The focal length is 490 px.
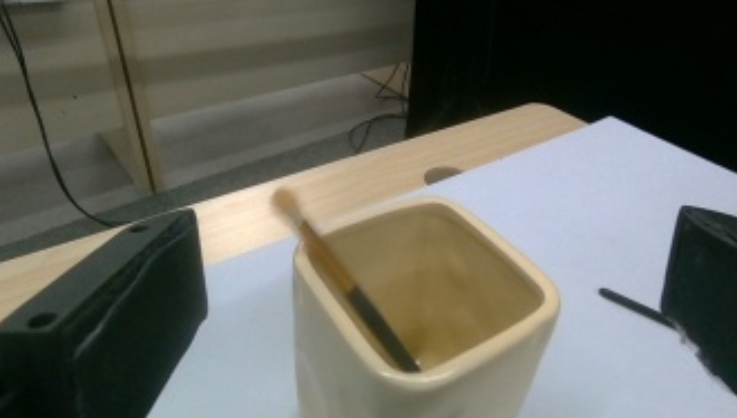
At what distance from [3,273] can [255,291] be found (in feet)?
0.604

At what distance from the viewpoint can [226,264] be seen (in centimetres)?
33.3

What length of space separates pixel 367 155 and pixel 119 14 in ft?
3.186

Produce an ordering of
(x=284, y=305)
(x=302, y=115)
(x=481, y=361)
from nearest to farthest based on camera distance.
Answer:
(x=481, y=361) → (x=284, y=305) → (x=302, y=115)

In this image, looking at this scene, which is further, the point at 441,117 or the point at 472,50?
the point at 441,117

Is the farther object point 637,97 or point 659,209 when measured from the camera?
point 637,97

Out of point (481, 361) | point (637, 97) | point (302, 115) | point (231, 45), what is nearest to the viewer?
point (481, 361)

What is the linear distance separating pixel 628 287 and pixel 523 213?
0.099 metres

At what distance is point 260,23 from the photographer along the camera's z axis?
1398 millimetres

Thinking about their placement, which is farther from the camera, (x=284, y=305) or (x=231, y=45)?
(x=231, y=45)

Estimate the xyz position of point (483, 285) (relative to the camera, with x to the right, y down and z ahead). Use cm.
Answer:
(5.2, 3.4, 21.7)

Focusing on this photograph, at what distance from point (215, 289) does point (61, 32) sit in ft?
3.523

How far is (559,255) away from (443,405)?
243 mm

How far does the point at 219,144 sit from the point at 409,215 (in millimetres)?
1486

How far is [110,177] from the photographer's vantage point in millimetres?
1439

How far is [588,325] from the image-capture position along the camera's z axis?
310 millimetres

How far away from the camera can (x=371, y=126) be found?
195.7 centimetres

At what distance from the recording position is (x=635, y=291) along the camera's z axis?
337 mm

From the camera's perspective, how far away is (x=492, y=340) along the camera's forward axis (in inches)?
6.23

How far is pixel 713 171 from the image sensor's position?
0.485 meters

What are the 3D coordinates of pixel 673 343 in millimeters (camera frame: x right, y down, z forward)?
(194, 85, 302)

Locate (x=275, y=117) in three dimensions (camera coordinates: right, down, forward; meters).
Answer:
(-0.333, -0.330, 1.749)

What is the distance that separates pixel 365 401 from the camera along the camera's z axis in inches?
6.19
